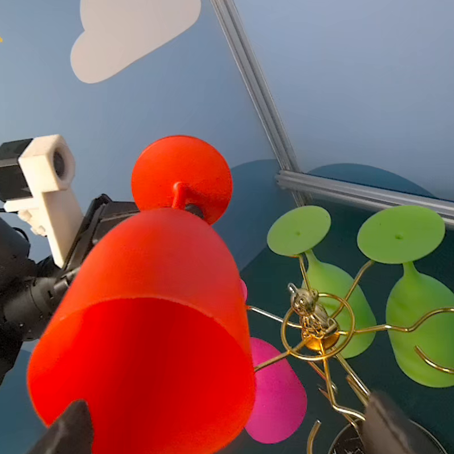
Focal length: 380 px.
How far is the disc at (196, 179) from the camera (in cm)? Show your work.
Real size: about 7.5 cm
Endpoints: (134, 166), (232, 187)
Size in the image = sqrt((232 - 134)^2 + (187 - 166)^2) = 100 px
Depth = focal length * real size / size in the image = 380 * 7.5 / 100 = 28.5 cm
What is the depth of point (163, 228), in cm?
16.7
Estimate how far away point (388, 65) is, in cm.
64.5
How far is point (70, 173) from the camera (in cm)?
27.7
